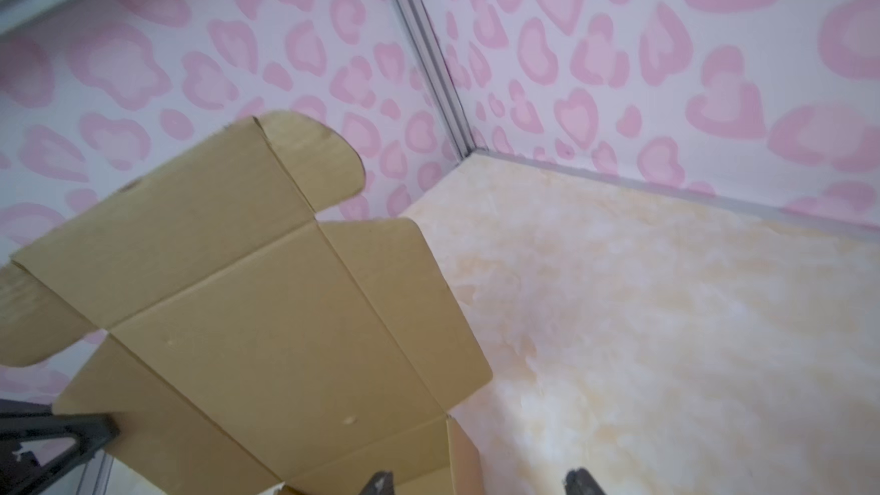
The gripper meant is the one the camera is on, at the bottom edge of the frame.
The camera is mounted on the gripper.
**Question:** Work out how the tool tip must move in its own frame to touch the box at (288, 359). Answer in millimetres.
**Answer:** Move 112 mm to the left, 35 mm down and 105 mm forward.

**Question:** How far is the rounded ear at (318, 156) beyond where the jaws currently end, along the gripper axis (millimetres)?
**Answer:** The rounded ear at (318, 156) is 99 mm ahead.

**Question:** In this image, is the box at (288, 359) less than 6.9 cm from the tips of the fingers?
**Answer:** nope

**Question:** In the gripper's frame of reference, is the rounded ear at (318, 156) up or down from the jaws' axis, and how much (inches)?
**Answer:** The gripper should go 3 in up.

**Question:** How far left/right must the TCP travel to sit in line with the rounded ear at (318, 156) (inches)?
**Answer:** Roughly 3 in to the left.

